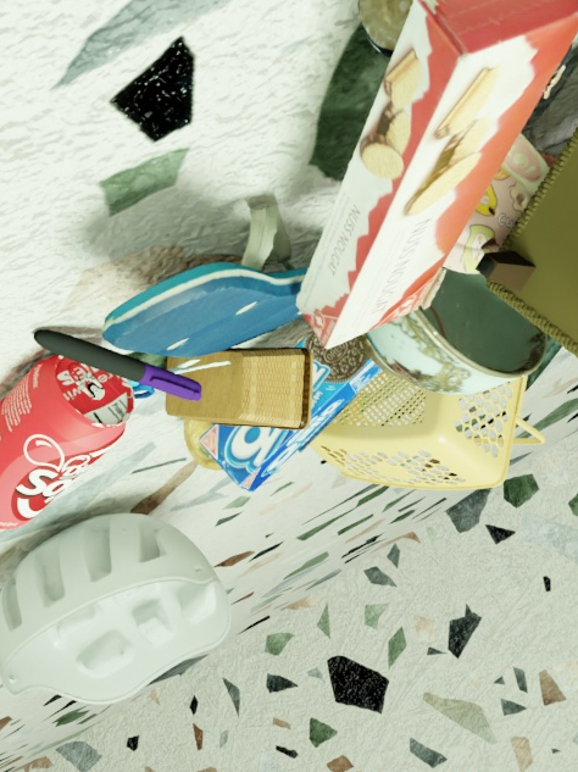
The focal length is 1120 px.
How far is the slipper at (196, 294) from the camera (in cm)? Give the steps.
Edges: (103, 337), (277, 206)
True size across the line of sight ≈ 14.0 cm
Size in pixels = √((277 − 103)² + (337 − 206)²) = 218 px
Depth = focal length × true size ÷ size in pixels = 1120 × 14.0 ÷ 218 = 71.9 cm
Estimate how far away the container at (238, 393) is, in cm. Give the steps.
Edges: (165, 397), (310, 401)
True size across the line of sight ≈ 11.0 cm
Size in pixels = √((310 − 165)² + (401 − 397)²) = 145 px
Depth = focal length × true size ÷ size in pixels = 1120 × 11.0 ÷ 145 = 85.0 cm
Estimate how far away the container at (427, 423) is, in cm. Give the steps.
Edges: (325, 427), (544, 439)
True size across the line of sight ≈ 20.2 cm
Size in pixels = √((544 − 325)² + (439 − 427)²) = 219 px
Depth = focal length × true size ÷ size in pixels = 1120 × 20.2 ÷ 219 = 103.3 cm
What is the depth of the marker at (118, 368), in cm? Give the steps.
Edges: (34, 334), (200, 393)
True size across the line of sight ≈ 11.8 cm
Size in pixels = √((200 − 34)² + (393 − 334)²) = 176 px
Depth = focal length × true size ÷ size in pixels = 1120 × 11.8 ÷ 176 = 75.1 cm
